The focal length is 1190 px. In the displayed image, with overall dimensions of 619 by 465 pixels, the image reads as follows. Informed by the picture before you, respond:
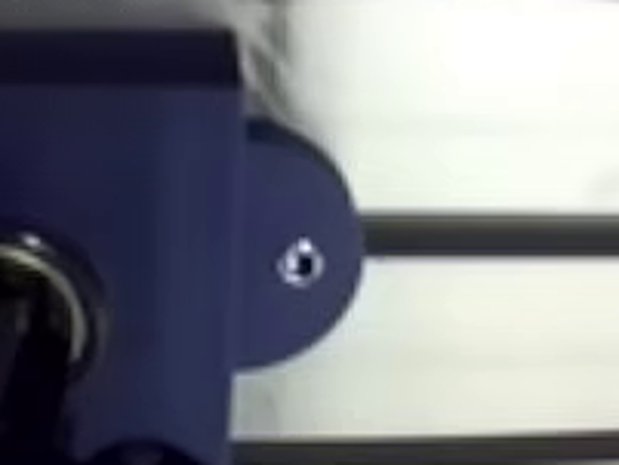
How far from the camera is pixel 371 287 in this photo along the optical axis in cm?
21.3

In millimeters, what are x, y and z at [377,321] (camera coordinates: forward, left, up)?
(216, -12, -16)

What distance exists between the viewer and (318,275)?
0.651 ft

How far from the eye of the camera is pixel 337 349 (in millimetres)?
218

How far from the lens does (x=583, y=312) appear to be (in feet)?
0.725

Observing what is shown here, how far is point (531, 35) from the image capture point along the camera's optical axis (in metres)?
0.192

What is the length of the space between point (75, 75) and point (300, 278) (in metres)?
0.055

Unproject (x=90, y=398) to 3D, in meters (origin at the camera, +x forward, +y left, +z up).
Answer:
(0.187, 0.035, -0.027)

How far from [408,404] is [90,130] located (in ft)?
0.299

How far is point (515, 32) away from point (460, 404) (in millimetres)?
75

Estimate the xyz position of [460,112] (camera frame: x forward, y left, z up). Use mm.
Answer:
(198, -25, 20)

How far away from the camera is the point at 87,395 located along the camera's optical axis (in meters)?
0.187

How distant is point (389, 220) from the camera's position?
0.212 m

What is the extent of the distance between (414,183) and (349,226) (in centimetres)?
1.6

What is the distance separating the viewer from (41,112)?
164 mm

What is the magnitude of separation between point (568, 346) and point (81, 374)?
0.096 m

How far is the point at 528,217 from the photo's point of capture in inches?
8.47

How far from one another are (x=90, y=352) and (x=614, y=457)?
0.122 metres
